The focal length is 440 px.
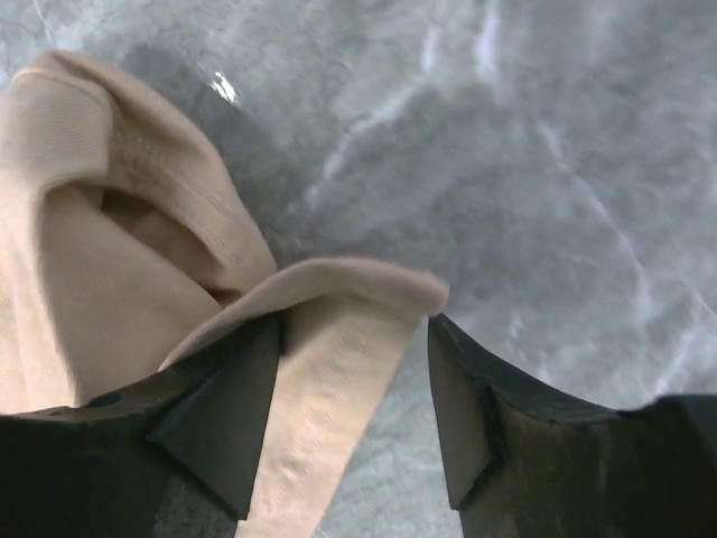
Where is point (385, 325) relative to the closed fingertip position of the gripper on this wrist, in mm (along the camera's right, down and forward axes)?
(12, 2, 4)

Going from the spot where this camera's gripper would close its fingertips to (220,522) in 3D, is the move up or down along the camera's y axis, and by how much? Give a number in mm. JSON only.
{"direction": "down", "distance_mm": 36}

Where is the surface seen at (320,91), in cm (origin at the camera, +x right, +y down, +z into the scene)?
(-1.4, -5.0, 12.6)

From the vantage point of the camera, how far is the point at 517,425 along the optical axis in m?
0.061

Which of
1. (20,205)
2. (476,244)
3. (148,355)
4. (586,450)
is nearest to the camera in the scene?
(586,450)

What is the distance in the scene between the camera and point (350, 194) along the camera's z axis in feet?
0.454

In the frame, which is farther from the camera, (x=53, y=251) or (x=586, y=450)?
(x=53, y=251)

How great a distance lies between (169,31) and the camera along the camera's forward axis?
0.119 meters

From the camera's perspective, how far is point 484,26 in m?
0.119

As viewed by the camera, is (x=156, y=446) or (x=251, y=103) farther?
(x=251, y=103)

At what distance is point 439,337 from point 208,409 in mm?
63

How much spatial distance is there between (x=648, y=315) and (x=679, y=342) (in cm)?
1.9

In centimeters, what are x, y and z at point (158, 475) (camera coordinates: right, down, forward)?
(-3.2, 3.1, 6.6)

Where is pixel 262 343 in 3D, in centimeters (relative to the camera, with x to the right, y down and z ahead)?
(-3.0, 2.2, 12.6)

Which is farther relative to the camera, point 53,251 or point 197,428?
point 53,251

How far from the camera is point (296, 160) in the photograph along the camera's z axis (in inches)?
5.27

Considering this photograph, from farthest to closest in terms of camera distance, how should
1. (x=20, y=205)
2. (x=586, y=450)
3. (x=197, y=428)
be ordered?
(x=20, y=205) > (x=197, y=428) > (x=586, y=450)

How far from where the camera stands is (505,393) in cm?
7.8

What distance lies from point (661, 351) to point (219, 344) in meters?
0.158

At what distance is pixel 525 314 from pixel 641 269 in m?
0.041

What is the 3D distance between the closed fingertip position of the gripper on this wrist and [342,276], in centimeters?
2.2

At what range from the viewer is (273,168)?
0.135 metres

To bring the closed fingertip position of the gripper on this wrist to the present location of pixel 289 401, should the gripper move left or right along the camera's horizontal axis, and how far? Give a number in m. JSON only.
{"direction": "left", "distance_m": 0.025}

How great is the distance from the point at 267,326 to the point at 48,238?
0.197 ft

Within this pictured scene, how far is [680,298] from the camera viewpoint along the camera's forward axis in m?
0.154

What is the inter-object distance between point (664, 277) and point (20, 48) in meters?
0.211

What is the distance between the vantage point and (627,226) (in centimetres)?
14.3
